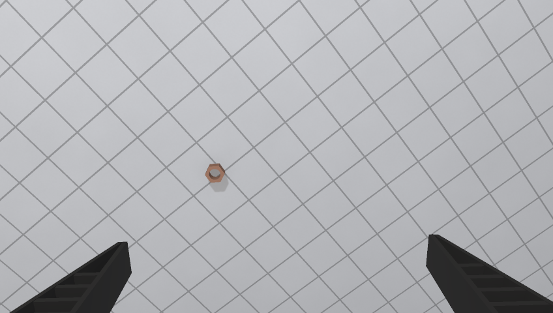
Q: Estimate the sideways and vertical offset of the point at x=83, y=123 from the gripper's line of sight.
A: 10.6 cm to the left, 2.8 cm up
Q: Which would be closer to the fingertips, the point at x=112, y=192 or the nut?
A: The nut
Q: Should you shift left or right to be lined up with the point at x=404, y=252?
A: Right
